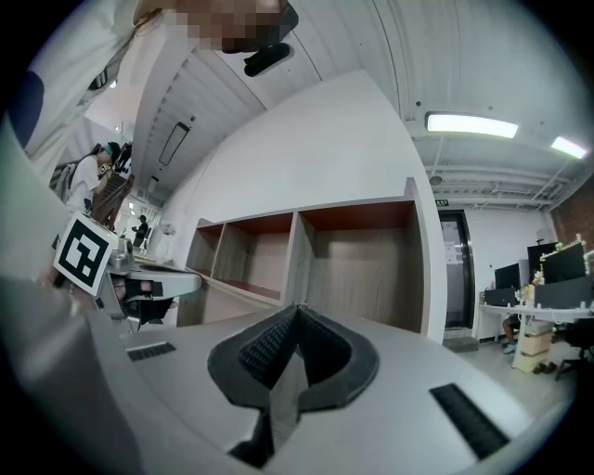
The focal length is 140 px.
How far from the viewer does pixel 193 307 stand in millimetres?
607

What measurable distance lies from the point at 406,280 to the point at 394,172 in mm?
324

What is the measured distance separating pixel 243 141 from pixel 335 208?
1.356 meters

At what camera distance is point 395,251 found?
0.990ft

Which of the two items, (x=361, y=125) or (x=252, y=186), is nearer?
(x=361, y=125)

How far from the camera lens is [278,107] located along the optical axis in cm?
112.9

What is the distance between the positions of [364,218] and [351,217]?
0.030 meters

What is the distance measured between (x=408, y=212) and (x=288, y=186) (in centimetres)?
46.1

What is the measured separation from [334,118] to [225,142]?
163.4cm

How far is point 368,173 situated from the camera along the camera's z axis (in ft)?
1.345

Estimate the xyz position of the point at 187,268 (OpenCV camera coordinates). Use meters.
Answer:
(-0.573, 0.164, 0.606)

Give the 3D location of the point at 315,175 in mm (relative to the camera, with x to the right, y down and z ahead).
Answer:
(67, -240, 522)

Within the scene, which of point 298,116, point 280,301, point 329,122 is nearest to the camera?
point 280,301

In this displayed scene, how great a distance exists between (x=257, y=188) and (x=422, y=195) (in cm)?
69.0

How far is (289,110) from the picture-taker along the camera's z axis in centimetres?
94.7

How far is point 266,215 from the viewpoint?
38.2 cm

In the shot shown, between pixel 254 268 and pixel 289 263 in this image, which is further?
pixel 254 268

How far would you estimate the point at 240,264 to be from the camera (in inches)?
21.03

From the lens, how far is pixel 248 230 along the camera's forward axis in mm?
530

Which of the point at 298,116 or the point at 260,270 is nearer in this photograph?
the point at 260,270

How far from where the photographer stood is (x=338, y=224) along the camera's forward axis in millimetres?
360

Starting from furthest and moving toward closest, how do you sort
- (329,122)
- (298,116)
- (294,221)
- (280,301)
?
(298,116), (329,122), (294,221), (280,301)

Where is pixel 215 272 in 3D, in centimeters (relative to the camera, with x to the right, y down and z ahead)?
(-29.3, 12.7, 45.2)
